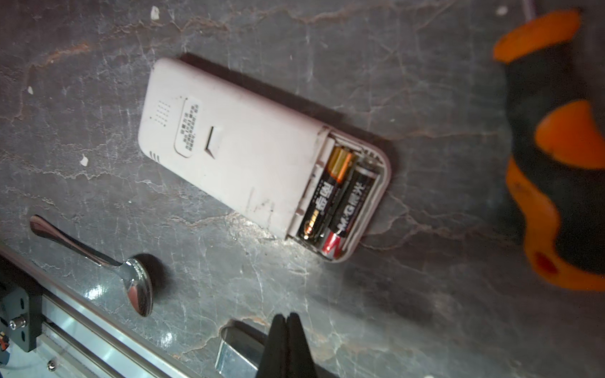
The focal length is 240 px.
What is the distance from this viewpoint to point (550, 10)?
3.60 inches

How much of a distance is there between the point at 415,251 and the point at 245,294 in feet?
0.314

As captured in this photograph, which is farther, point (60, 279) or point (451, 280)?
point (60, 279)

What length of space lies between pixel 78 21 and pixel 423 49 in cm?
21.7

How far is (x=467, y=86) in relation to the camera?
100mm

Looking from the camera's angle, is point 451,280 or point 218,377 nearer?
point 451,280

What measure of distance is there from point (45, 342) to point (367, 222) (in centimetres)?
32.2

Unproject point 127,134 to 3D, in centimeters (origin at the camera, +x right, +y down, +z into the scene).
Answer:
(-11.9, -3.5, 15.4)

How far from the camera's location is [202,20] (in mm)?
128

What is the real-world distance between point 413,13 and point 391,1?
0.010 meters

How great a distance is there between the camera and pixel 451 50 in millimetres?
100

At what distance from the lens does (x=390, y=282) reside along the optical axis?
0.118 meters

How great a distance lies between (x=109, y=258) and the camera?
0.575 ft

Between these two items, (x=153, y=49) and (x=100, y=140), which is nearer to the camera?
(x=153, y=49)

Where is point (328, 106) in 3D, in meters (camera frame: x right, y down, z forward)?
(0.012, -0.037, 0.116)

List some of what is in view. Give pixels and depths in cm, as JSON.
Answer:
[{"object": "remote control", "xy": [240, 156], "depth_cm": 11.6}]

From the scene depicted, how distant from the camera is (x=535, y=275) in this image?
0.102 m

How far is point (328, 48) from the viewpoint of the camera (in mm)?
112
